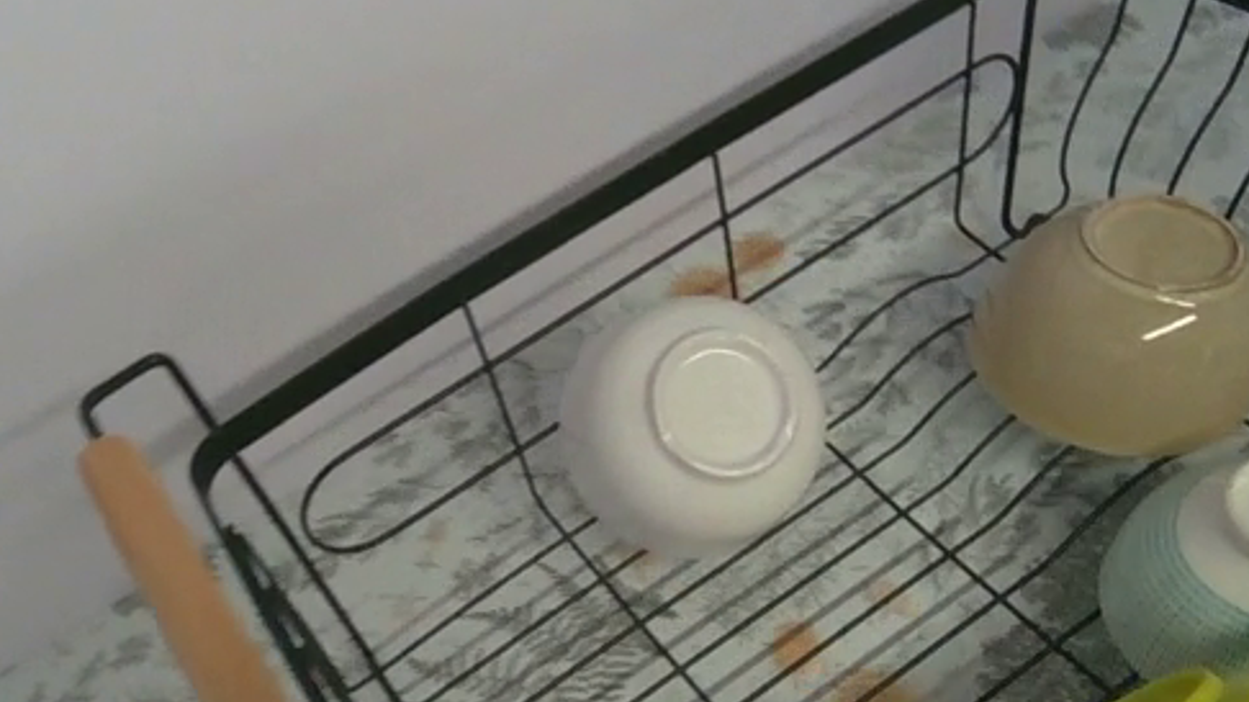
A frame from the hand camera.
If the robot shifts sideways to the camera's left, does it go away from or toward the tan bowl at column 1121, row 317? away from
To centre the tan bowl at column 1121, row 317, which direction would be counterproductive to pan, right or left? left
